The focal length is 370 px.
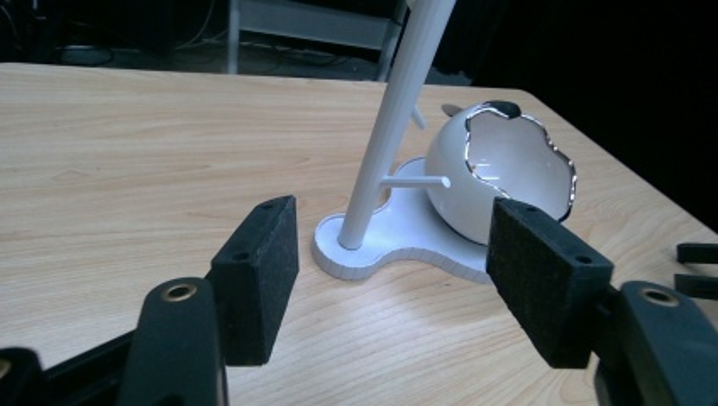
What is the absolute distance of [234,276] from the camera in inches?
2.78

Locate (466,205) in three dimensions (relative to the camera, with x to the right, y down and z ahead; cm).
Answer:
(9.4, 0.2, 32.2)

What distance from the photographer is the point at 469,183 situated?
31.4 cm

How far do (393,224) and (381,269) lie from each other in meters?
0.05

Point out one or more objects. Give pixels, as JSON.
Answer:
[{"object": "post", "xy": [390, 137]}]

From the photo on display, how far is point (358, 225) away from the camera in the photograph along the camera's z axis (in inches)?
11.90

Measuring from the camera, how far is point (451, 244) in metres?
0.36

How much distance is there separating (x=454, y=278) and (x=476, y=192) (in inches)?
3.55

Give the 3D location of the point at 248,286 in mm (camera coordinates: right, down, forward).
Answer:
(-22, 16, 71)

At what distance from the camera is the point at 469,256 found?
35.5cm

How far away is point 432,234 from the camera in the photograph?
1.192ft

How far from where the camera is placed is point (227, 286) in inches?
2.80

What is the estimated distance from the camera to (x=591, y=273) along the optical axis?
7.0 centimetres
